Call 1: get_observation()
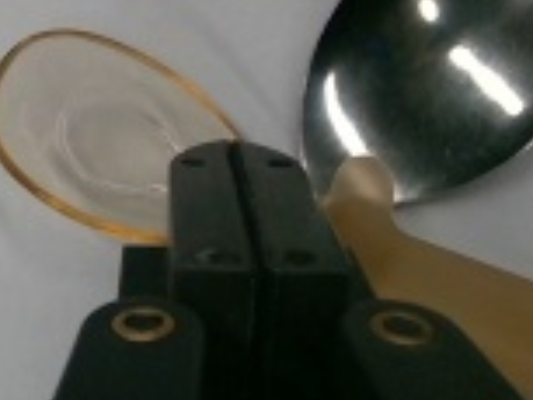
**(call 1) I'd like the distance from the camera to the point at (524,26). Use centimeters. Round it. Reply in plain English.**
It's about 11 cm away.

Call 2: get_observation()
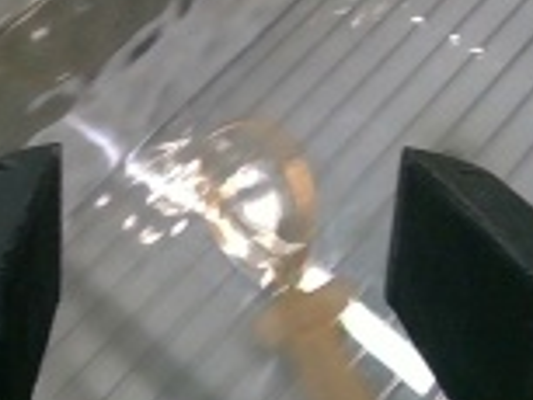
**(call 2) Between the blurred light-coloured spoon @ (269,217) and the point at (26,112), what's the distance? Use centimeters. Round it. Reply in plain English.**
I get 7 cm.

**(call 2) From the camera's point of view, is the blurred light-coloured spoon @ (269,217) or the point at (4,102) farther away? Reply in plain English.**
The blurred light-coloured spoon @ (269,217) lies farther out.

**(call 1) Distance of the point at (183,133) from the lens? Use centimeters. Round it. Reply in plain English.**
Roughly 12 cm from the viewpoint.

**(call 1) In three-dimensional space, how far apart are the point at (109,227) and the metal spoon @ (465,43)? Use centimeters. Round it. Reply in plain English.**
Around 6 cm.

